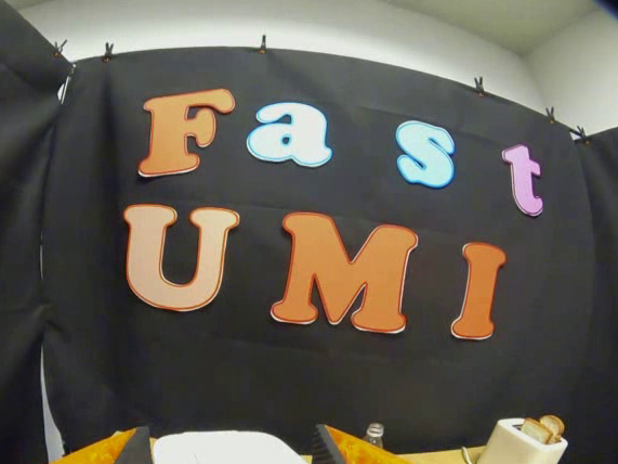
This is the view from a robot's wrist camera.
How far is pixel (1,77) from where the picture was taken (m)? 0.561 m
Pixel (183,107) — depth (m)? 0.921 m
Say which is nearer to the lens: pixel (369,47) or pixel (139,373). pixel (139,373)
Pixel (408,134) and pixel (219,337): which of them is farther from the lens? pixel (408,134)
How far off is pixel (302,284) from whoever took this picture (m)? 0.851 m
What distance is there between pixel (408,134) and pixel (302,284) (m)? 0.584 m
